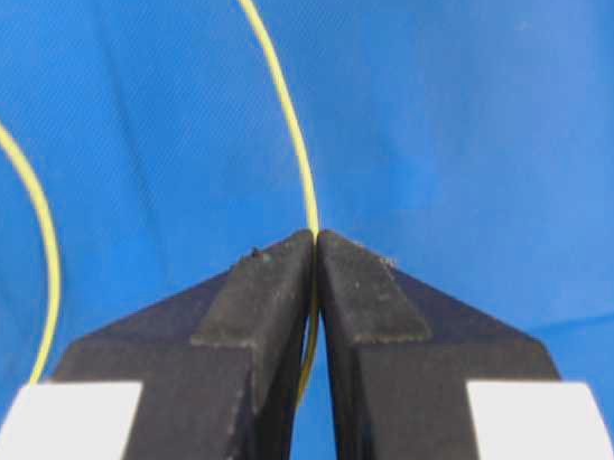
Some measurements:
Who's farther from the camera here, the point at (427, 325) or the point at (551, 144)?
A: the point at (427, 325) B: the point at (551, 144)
B: the point at (551, 144)
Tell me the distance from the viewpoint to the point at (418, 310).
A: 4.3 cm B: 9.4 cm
B: 9.4 cm
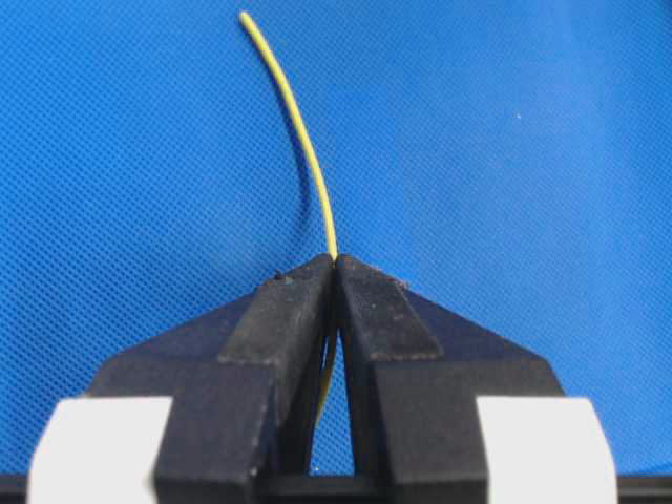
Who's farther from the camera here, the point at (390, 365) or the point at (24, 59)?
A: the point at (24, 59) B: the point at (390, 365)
A: the point at (24, 59)
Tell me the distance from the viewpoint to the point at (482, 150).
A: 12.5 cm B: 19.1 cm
B: 19.1 cm
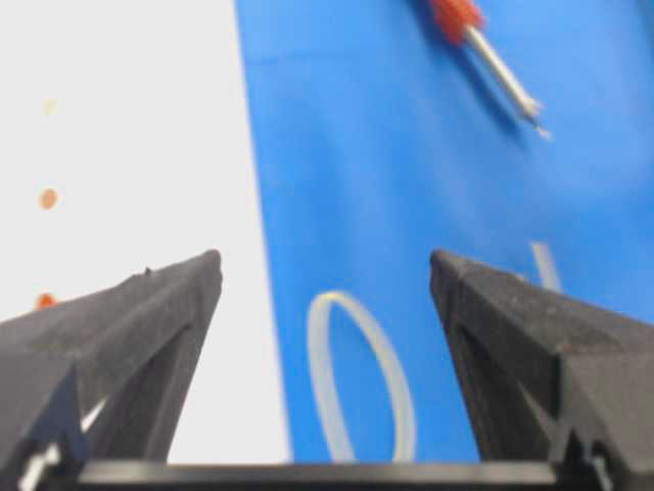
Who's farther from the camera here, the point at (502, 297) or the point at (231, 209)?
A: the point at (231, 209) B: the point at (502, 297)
A: the point at (231, 209)
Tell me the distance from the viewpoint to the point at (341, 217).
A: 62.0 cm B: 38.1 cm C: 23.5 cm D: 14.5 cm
B: 38.1 cm
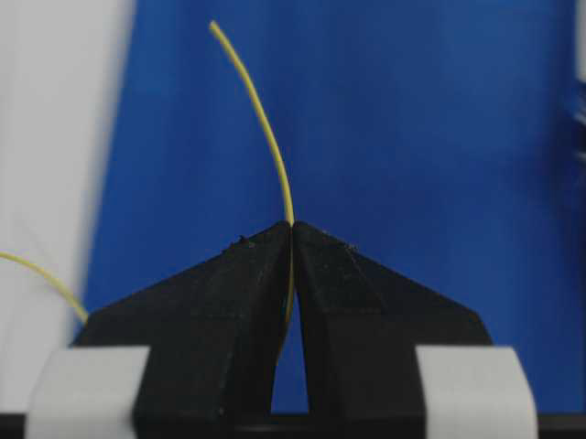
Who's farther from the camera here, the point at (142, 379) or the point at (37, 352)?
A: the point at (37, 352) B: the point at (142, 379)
A: the point at (37, 352)
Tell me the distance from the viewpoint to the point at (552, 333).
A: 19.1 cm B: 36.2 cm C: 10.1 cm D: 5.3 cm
B: 36.2 cm
